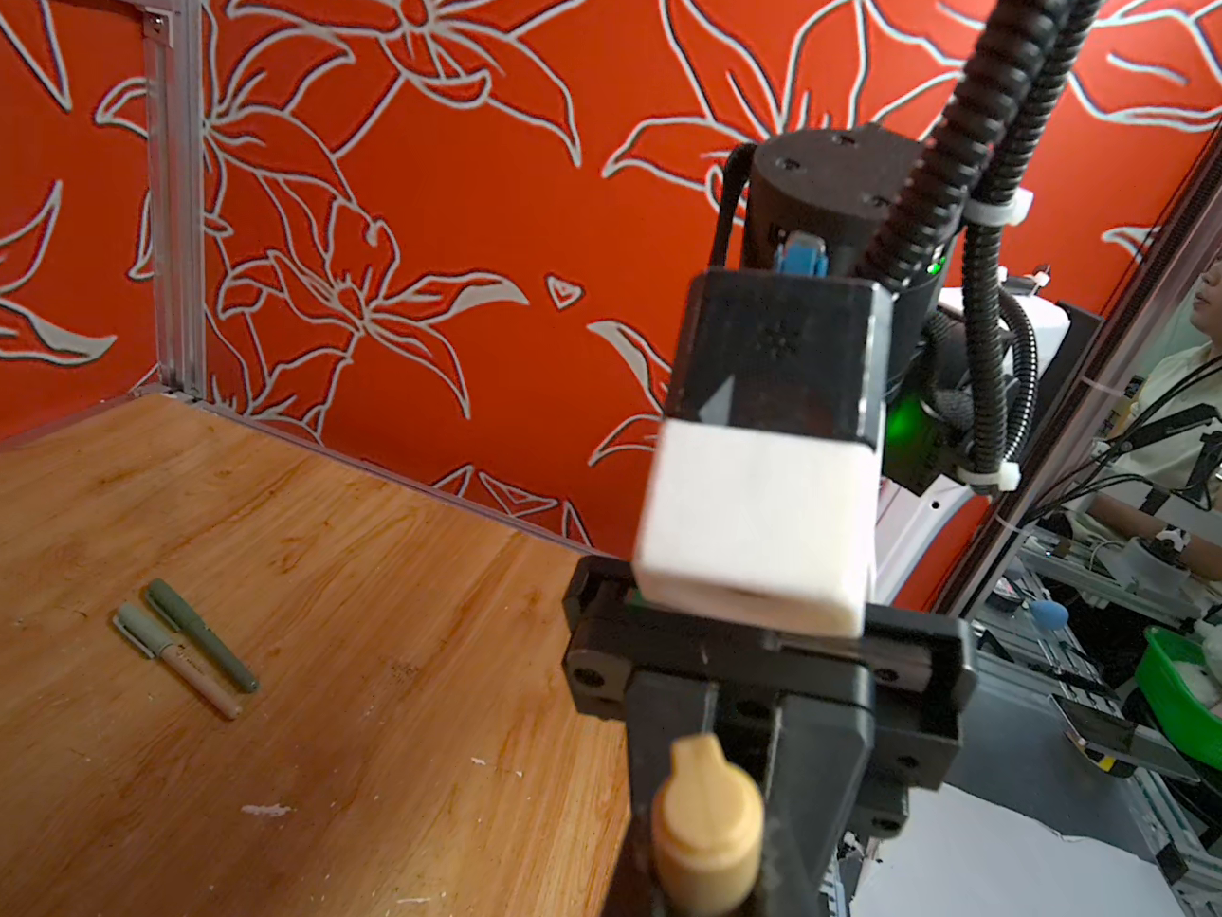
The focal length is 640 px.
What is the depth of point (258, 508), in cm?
63.1
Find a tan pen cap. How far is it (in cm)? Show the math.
Pixel: (708, 799)
Endpoints: (651, 824), (762, 824)
Size in pixels = 762 - 651 = 111 px
Physical size: about 1.3 cm
Depth = focal length * physical size / size in pixels = 640 * 1.3 / 111 = 7.5 cm
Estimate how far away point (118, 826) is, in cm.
38.4
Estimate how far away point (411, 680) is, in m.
0.534
